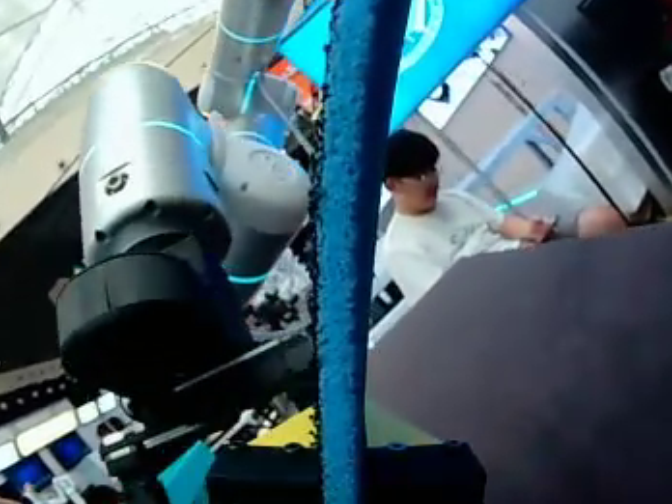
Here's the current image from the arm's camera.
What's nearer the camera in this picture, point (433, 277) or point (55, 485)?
point (433, 277)

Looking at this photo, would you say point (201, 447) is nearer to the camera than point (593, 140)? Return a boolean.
true

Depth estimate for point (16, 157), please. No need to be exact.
4.4 meters

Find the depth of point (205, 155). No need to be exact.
0.3 meters

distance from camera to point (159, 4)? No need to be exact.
4.3 meters

